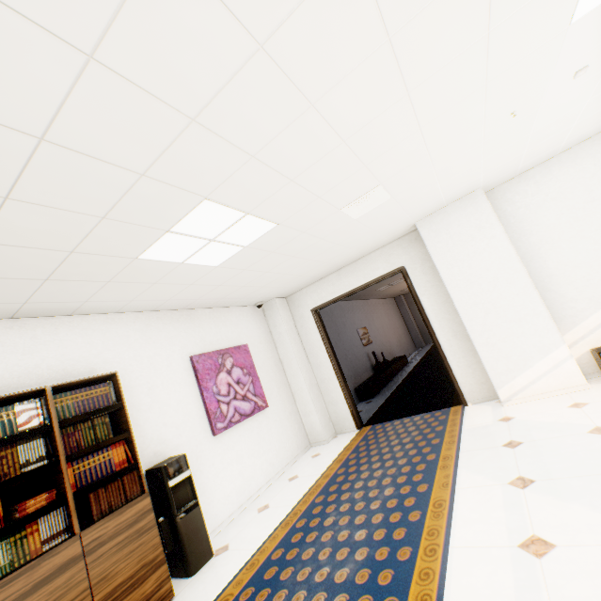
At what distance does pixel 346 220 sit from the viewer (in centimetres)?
372

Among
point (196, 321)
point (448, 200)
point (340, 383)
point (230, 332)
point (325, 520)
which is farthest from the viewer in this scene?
point (340, 383)

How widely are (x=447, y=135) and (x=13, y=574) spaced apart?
4.78 meters

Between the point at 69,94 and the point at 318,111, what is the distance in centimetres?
129

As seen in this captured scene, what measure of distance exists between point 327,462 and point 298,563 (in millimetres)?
2196

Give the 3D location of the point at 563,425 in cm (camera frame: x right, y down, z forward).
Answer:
(279, 133, 318)

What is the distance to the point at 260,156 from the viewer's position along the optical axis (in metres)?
2.08

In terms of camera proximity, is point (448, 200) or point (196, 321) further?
point (196, 321)

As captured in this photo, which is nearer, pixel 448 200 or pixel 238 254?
pixel 238 254

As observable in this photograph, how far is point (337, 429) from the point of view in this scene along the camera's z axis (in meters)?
6.03

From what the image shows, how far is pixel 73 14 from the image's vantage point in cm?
106

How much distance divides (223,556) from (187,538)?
1.41ft

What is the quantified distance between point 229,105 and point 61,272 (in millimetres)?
2037

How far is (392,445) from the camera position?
4381 millimetres

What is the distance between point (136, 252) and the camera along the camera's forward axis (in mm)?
2673

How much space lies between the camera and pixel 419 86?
2.00 meters

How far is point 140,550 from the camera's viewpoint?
107 inches

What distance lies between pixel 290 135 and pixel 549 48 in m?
1.94

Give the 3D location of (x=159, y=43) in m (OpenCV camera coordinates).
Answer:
(-0.58, -1.05, 1.23)

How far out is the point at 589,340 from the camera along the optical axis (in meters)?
4.11

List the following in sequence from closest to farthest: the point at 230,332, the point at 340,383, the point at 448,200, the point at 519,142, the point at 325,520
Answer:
the point at 325,520 < the point at 519,142 < the point at 448,200 < the point at 230,332 < the point at 340,383

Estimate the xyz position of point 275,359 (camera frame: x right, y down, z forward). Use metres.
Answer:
(-0.51, 1.20, 6.08)
